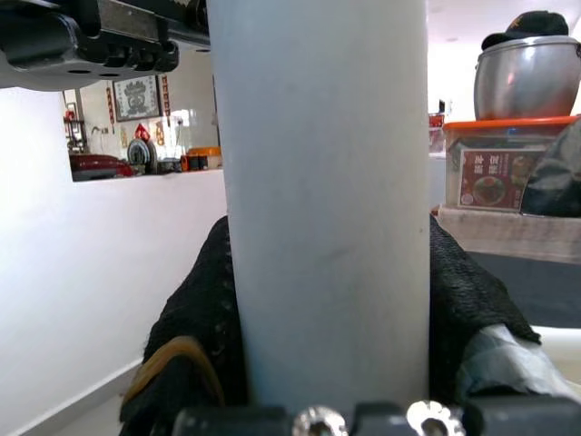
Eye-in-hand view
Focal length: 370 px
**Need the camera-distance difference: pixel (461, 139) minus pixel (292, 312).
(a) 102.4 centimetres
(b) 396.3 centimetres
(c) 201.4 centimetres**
(a)

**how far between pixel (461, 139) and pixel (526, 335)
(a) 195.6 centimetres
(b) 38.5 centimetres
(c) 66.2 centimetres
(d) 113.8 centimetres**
(d)

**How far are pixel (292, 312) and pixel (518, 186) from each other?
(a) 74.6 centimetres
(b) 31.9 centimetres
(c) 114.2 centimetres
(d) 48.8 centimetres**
(c)

